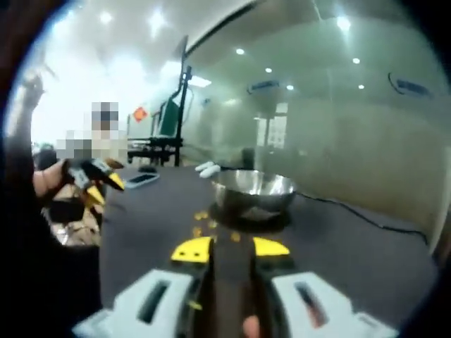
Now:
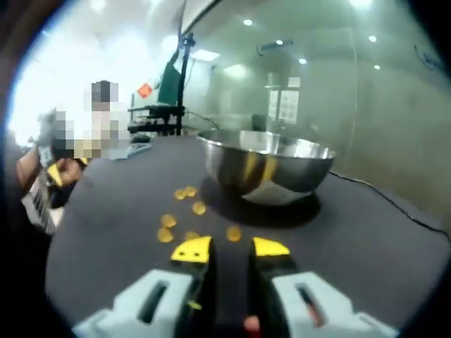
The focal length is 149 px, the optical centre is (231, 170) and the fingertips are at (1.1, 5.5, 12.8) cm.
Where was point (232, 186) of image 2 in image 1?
[232, 210]
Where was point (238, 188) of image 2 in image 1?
[237, 209]
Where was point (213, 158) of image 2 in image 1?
[220, 195]
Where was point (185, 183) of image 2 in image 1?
[198, 208]
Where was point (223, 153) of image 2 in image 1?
[226, 192]
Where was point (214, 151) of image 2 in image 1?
[221, 191]
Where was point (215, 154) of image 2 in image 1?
[222, 193]
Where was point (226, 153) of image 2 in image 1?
[228, 192]
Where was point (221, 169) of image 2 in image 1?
[225, 201]
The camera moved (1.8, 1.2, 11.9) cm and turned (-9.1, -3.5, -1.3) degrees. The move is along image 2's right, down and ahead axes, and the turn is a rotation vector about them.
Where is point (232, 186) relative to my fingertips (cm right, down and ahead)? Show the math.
Match in image 1: (232, 210)
Lens distortion: small
With the camera's turn undone = (232, 210) rotated by (9.1, 3.5, 1.3) degrees = (240, 186)
Disparity in x = 240 - 232 = 8 px, too small to triangulate
Depth: about 16.0 cm
Right of the camera = (x - centre x) * depth / focal length = (232 - 231) * 16.0 / 149 = 0.1 cm
Down from the camera = (y - centre y) * depth / focal length = (186 - 170) * 16.0 / 149 = 1.7 cm
From the fingertips = (right, down, depth) - fingertips = (0.1, 1.7, 16.0) - (1.1, 5.5, 12.8) = (-1.0, -3.8, 3.2) cm
Is that point where the fingertips would close? no
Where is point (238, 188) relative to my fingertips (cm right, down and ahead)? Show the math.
Match in image 1: (237, 209)
Lens distortion: small
With the camera's turn undone = (237, 209) rotated by (9.1, 3.5, 1.3) degrees = (245, 185)
Disparity in x = 245 - 238 = 7 px, too small to triangulate
Depth: about 15.4 cm
Right of the camera = (x - centre x) * depth / focal length = (238 - 231) * 15.4 / 149 = 0.7 cm
Down from the camera = (y - centre y) * depth / focal length = (188 - 170) * 15.4 / 149 = 1.9 cm
From the fingertips = (right, down, depth) - fingertips = (0.7, 1.9, 15.4) - (1.1, 5.5, 12.8) = (-0.4, -3.6, 2.6) cm
Is that point where the fingertips would close? no
